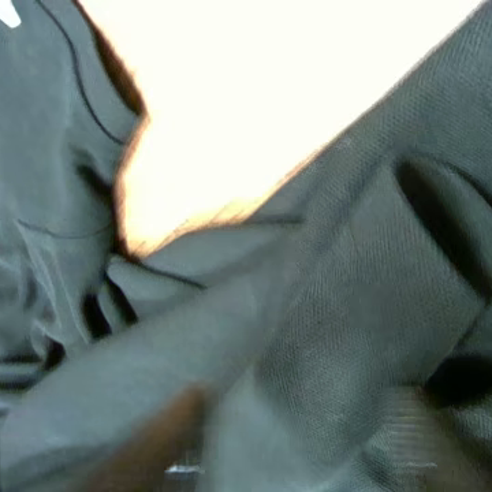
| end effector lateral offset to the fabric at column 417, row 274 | 1.1 inches right |
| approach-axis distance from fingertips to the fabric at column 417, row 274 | 0.9 inches |
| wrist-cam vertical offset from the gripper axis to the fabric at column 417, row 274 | 0.8 inches up |
